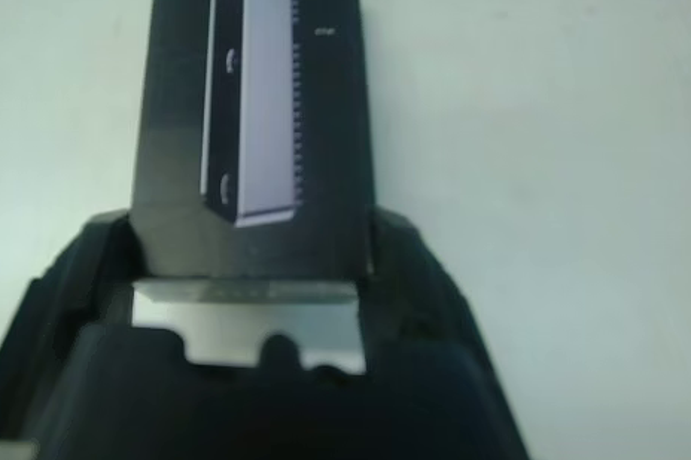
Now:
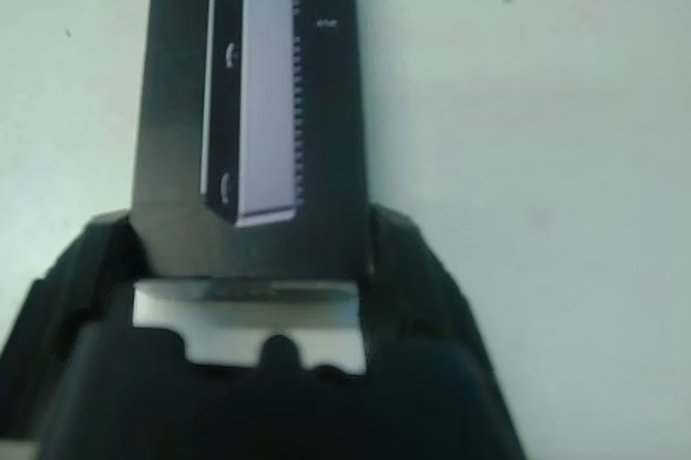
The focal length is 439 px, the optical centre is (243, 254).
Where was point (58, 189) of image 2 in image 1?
[111, 141]
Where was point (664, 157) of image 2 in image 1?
[618, 131]
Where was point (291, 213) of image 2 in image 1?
moved
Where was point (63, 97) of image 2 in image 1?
[113, 63]
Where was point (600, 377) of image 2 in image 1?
[561, 301]
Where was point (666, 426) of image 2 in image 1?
[614, 341]
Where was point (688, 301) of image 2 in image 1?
[634, 245]
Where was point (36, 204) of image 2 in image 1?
[91, 153]
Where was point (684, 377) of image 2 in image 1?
[629, 303]
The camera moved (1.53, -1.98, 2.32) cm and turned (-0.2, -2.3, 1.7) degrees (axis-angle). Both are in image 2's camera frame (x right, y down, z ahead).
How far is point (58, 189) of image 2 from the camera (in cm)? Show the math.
Same point in image 1: (111, 141)
Lens distortion: small
With the camera's turn undone = (111, 141) rotated by (0.2, 2.3, -1.7) degrees = (127, 144)
Disparity in x = 127 - 58 = 69 px
Pixels from centre = 127 - 243 = -116 px
Depth = (focal length * move right - pixels from centre * move ahead) / disparity = (439 * 1.53 - (-116) * 2.32) / 69 = (671.67 - (-269.12)) / 69 = 940.79 / 69 = 13.6 cm
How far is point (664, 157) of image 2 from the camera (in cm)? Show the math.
Same point in image 1: (618, 131)
Lens distortion: too large to triangulate
Depth by eye ≈ 12.4 cm
